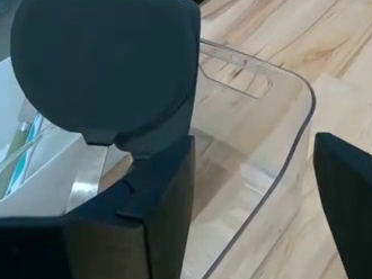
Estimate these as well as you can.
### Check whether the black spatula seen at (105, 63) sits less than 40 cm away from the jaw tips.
Yes.

